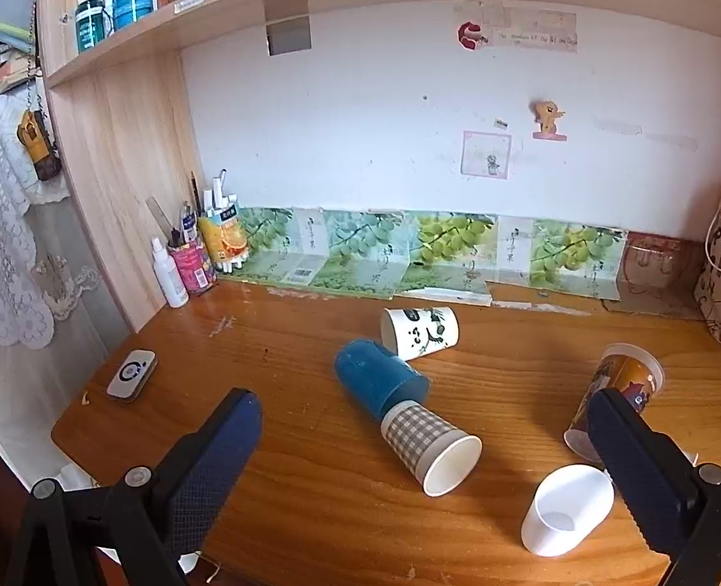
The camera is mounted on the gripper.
Question: From the camera, how far is point (x=308, y=27) (cm)?
Answer: ~50.0 cm

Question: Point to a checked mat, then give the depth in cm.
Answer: Not in this picture

Question: At which pixel can you see a blue cup, and how far away, in cm?
Answer: (x=378, y=377), 41.0 cm

Question: How far is the white remote @ (x=129, y=374) away from point (x=217, y=32) (cm)?
Answer: ~52.9 cm

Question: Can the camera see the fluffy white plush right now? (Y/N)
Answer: N

Question: For this image, determine the depth of the panda-print cup. (in cm)
Answer: ~46.4 cm

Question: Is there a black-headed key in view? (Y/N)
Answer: N

Question: In terms of distance from the camera, does point (x=202, y=168) exceed point (x=313, y=485)? (Y/N)
Answer: Y

Question: Locate a checked paper cup and estimate the distance from the camera (cm).
Answer: (x=427, y=443), 32.9 cm

